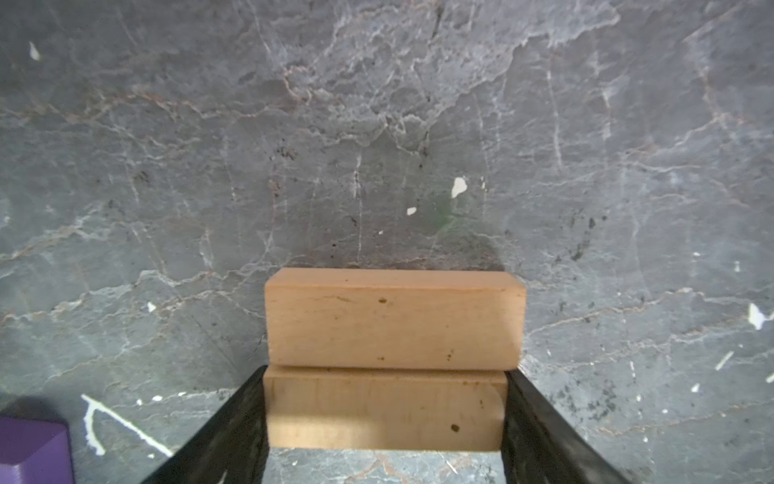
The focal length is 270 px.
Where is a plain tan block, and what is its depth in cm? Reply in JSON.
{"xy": [350, 318], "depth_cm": 7.8}
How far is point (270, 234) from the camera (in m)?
0.090
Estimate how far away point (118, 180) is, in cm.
8.7
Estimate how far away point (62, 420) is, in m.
0.104
